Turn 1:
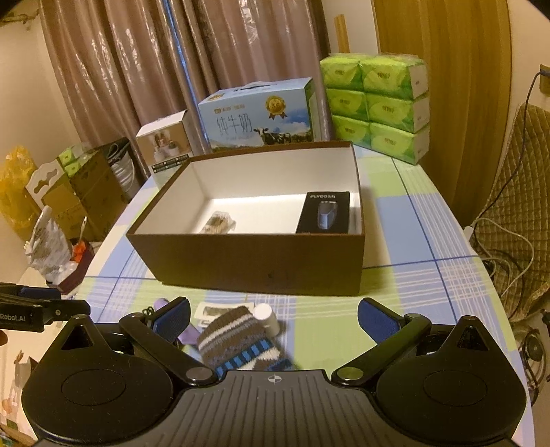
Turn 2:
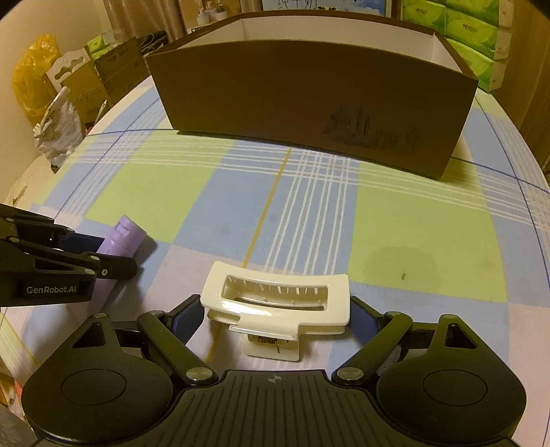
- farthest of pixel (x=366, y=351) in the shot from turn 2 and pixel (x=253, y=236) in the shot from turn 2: pixel (x=253, y=236) in the shot from turn 2
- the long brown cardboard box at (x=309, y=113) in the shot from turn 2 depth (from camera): 22.5 centimetres
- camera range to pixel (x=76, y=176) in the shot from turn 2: 30.4 centimetres
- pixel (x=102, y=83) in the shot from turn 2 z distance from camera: 77.0 centimetres
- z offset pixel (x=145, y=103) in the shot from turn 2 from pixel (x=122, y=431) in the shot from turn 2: 36.7 centimetres
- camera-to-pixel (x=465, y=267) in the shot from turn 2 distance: 16.8 centimetres
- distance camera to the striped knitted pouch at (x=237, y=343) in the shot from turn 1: 26.7 centimetres
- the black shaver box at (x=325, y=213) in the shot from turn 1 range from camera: 40.4 centimetres
